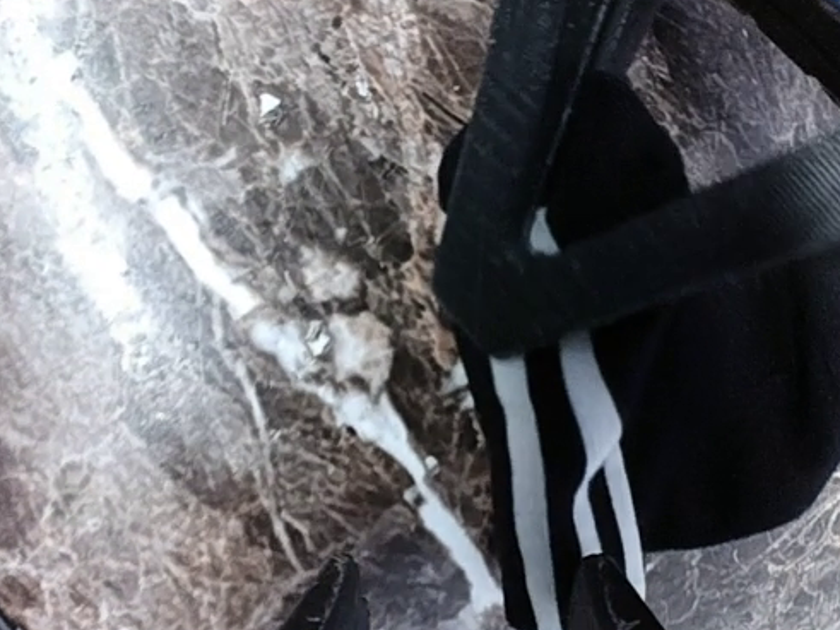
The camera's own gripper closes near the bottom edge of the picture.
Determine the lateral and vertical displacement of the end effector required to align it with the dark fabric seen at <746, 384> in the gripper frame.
Right by 6.5 centimetres, up by 2.0 centimetres
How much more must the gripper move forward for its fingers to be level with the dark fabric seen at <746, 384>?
4.5 centimetres
